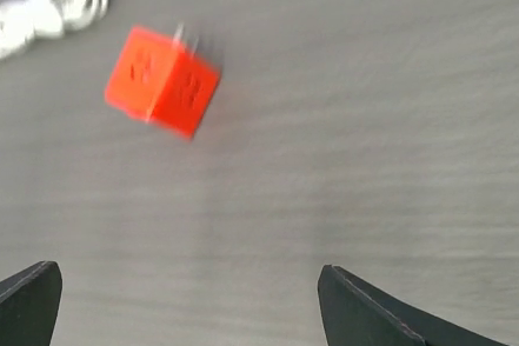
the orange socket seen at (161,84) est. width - 8.0 centimetres
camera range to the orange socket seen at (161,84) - 34.1 centimetres
